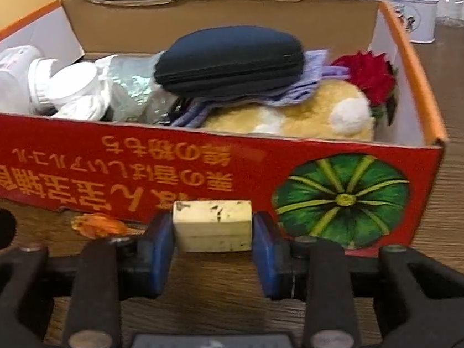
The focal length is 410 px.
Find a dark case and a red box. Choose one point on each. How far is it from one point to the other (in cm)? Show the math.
Dark case: at (226, 62), depth ≈ 18.5 cm
Red box: at (361, 194), depth ≈ 16.4 cm
Offset across the image ≈ 8.1 cm
Depth offset = 18.5 - 16.4 = 2.1 cm
Total distance = √(offset across the image² + depth offset²) = √(8.1² + 2.1²) = 8.4 cm
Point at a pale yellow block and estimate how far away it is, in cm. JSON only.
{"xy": [207, 227], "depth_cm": 13.9}
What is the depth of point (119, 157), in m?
0.187
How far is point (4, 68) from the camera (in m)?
0.262
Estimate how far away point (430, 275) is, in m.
0.075
